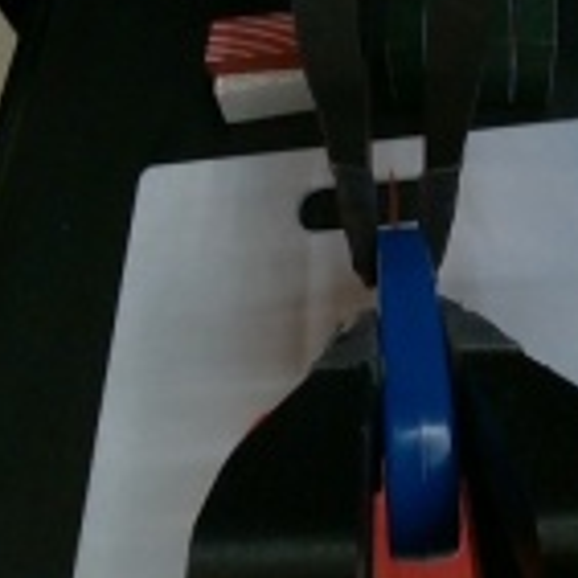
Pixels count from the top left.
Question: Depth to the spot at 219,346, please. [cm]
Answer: 34.0 cm.

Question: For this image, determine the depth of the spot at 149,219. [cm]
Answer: 38.4 cm.

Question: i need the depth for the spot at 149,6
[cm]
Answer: 46.4 cm.

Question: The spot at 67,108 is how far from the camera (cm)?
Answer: 44.0 cm.

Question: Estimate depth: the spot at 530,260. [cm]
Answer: 31.6 cm.

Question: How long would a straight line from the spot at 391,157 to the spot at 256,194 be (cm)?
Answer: 7.9 cm.

